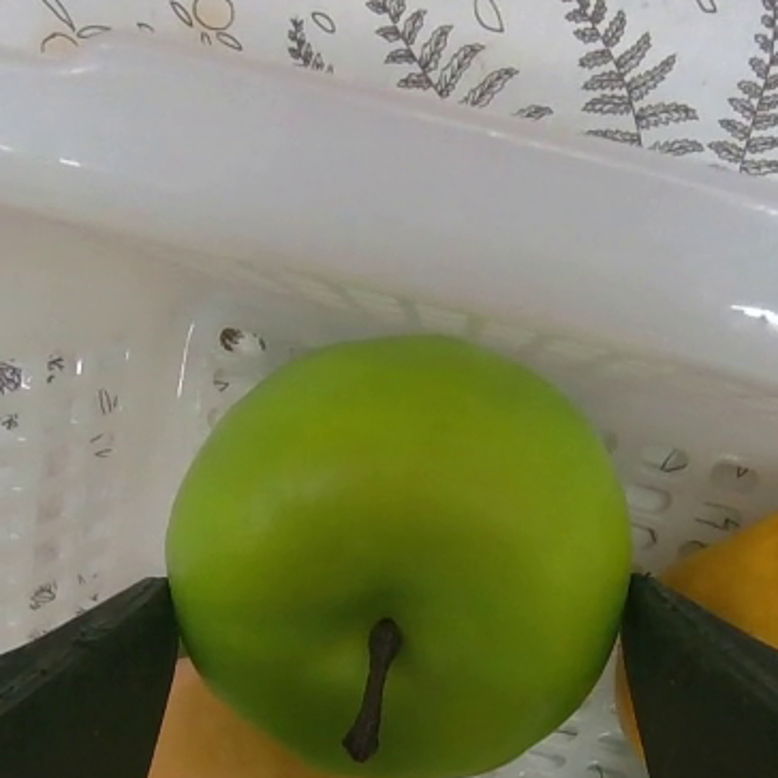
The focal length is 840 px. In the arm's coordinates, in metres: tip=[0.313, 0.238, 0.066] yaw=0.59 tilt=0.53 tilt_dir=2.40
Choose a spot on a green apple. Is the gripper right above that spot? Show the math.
Green apple: at (398, 524)
Going straight down, the gripper lands at: (399, 598)
Gap right in the picture ≈ 0.004 m
Gap up in the picture ≈ 0.024 m
Picture right, in the arm's axes = (cos(yaw), sin(yaw)) = (cos(0.59), sin(0.59)) = (0.831, 0.556)
Picture up, in the arm's axes = (-sin(yaw), cos(yaw)) = (-0.556, 0.831)
Move = gap right × picture right + gap up × picture up = 0.004 × (0.831, 0.556) + 0.024 × (-0.556, 0.831) = (-0.010, 0.022) m
Goal = tip + move = (0.313, 0.238) + (-0.010, 0.022) = (0.303, 0.260) m
Distance to move = √((-0.010)² + 0.022²) = 0.024 m
Lined up (within 0.02 m)? 0.024 ≥ 0.02, so no
